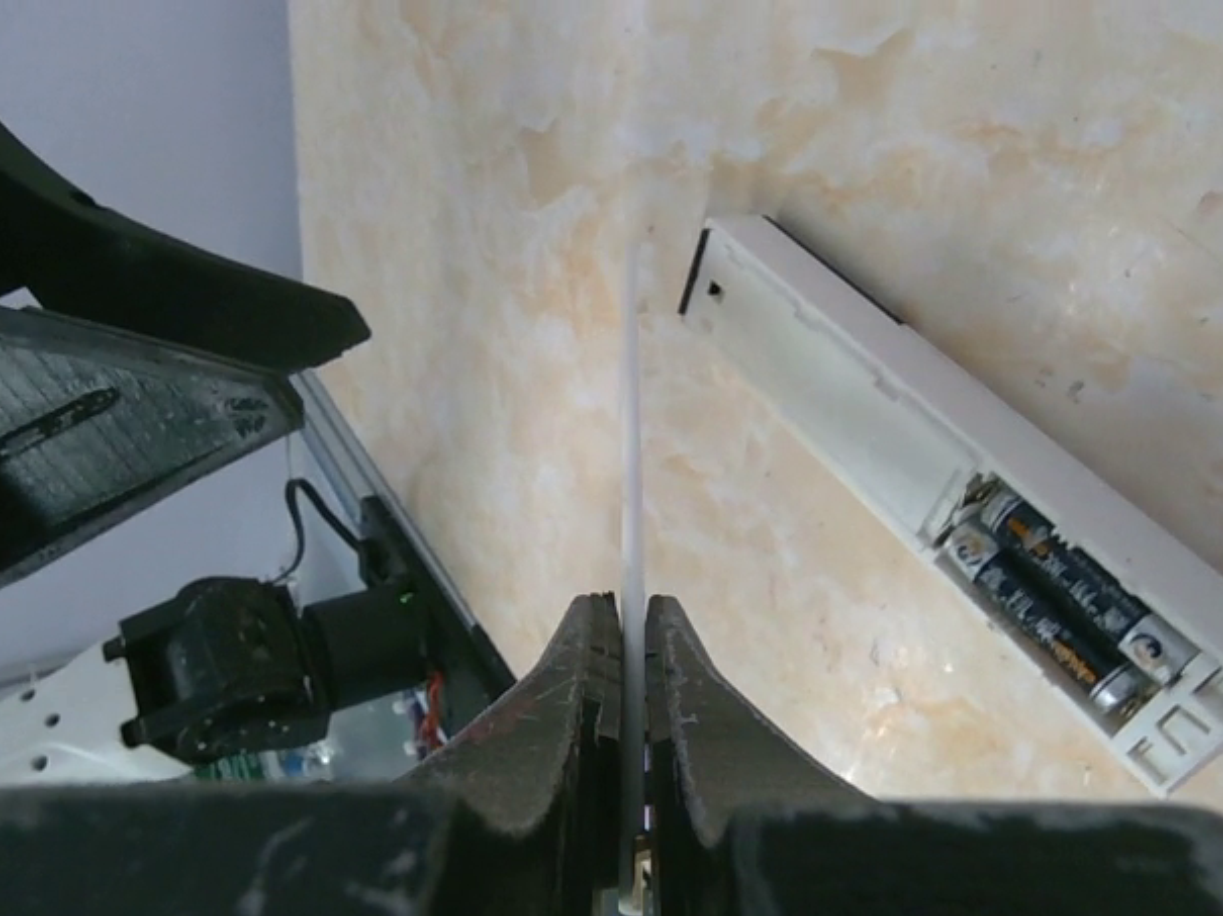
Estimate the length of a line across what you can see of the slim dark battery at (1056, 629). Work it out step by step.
Actual span ≈ 4.1 cm
Opposite edges: (955, 531), (1127, 699)
Apparent span = √((1127 − 955)² + (699 − 531)²) = 240 px
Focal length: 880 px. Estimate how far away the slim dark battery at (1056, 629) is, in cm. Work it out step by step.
Depth = focal length × actual span ÷ apparent span = 880 × 4.1 ÷ 240 = 15.0 cm
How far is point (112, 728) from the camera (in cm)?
40.6
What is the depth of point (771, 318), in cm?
20.4
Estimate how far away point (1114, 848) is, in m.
0.032
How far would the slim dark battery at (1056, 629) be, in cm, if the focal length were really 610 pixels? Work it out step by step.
Depth = focal length × actual span ÷ apparent span = 610 × 4.1 ÷ 240 = 10.4 cm
